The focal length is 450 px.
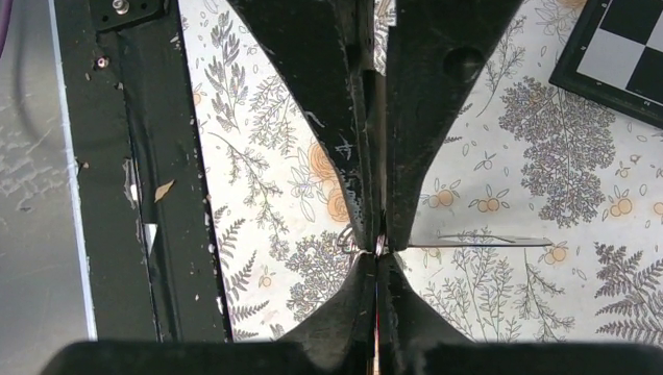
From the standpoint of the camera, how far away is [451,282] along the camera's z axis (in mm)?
339

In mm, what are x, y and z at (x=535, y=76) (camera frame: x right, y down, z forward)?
(160, -87, 342)

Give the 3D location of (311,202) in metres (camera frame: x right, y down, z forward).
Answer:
(-0.016, 0.013, 0.377)

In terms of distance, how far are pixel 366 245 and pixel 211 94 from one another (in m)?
0.313

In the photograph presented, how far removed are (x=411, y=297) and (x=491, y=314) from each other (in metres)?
0.260

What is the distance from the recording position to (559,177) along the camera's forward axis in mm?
327

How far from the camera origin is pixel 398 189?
118 millimetres

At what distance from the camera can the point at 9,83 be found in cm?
47.2

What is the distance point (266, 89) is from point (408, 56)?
33.1 centimetres

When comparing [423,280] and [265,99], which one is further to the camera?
[265,99]

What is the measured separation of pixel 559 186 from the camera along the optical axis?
32.6 cm

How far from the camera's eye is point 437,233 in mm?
347

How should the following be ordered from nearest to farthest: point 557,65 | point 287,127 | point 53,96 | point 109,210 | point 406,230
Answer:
point 406,230, point 557,65, point 287,127, point 109,210, point 53,96

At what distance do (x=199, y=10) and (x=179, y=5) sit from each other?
22mm

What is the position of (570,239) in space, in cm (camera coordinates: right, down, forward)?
(18.0, 3.9, 31.9)

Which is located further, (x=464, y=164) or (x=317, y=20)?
(x=464, y=164)

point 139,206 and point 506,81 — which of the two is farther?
point 139,206

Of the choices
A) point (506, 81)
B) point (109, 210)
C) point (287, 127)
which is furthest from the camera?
point (109, 210)

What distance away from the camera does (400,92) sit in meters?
0.092

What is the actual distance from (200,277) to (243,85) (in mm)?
169

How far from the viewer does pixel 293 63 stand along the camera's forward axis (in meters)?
0.090

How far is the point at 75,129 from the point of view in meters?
0.444

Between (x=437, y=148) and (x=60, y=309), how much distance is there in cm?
43.3
